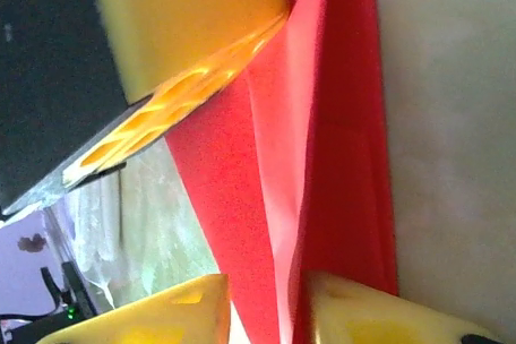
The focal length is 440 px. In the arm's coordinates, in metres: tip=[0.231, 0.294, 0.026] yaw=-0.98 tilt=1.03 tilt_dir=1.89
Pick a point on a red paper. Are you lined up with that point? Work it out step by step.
Red paper: at (283, 158)
Spot straight below the gripper: (289, 284)
Offset right in the image ~ -0.007 m
Offset up in the image ~ 0.026 m
Image right, in the arm's axes = (cos(yaw), sin(yaw)) = (cos(-0.98), sin(-0.98)) = (0.557, -0.830)
Image up, in the arm's axes = (-sin(yaw), cos(yaw)) = (0.830, 0.557)
Move = offset right * image right + offset up * image up = -0.007 * (0.557, -0.830) + 0.026 * (0.830, 0.557) = (0.018, 0.020) m
Goal = tip + move = (0.231, 0.294) + (0.018, 0.020) = (0.249, 0.314) m
Length of the move = sqrt(0.018**2 + 0.020**2) = 0.027 m
Lined up (within 0.02 m)? 0.027 >= 0.02, so no
